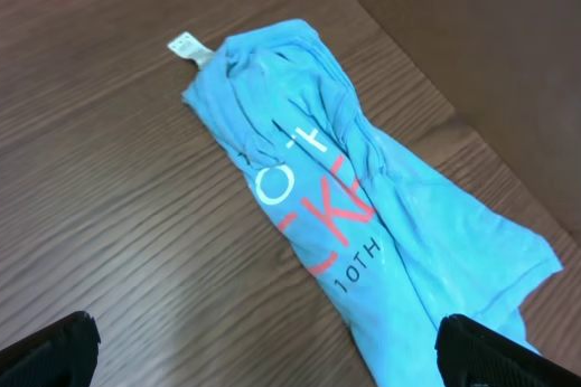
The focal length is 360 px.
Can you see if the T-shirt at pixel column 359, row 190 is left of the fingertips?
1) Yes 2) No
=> 2) No
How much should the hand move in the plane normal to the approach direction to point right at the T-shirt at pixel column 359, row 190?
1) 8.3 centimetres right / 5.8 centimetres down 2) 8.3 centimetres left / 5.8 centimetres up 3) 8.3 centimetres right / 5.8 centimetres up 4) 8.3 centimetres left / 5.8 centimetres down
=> 1) 8.3 centimetres right / 5.8 centimetres down
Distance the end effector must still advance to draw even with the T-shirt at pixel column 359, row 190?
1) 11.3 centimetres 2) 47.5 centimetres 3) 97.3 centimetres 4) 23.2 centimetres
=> 4) 23.2 centimetres
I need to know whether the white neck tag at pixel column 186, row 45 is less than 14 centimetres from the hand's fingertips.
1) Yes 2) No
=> 2) No
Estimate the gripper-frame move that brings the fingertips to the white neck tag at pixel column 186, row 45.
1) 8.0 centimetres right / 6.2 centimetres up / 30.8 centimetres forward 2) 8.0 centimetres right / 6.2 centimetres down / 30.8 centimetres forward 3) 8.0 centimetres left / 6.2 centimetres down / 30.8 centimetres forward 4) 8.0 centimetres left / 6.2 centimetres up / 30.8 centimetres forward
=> 4) 8.0 centimetres left / 6.2 centimetres up / 30.8 centimetres forward
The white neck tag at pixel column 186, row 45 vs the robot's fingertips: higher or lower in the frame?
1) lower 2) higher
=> 2) higher
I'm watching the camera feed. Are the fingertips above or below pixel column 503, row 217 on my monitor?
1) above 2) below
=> 2) below
